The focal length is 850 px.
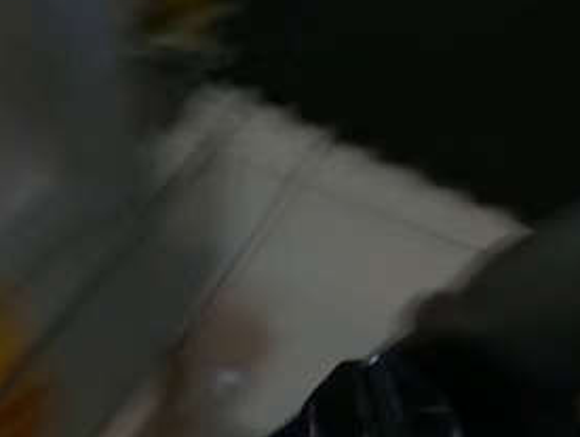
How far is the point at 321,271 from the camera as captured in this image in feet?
2.78

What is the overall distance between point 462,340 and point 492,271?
0.04m

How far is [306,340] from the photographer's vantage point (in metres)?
0.80

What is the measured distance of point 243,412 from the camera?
75.5 centimetres

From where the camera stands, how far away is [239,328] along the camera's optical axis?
2.656 feet

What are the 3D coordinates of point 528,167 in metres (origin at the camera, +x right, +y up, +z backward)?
(0.245, 0.051, -0.873)

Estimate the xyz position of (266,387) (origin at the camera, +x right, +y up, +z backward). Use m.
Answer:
(-0.022, -0.157, -0.772)

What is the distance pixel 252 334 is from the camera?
0.81 meters

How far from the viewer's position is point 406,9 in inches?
34.95

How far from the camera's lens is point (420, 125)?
0.91 meters

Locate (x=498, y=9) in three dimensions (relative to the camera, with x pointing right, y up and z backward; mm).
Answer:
(208, 207, -856)

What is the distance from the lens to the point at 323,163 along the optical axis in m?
0.94

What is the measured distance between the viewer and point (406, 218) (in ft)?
2.92

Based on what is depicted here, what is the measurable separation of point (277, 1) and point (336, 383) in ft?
2.90
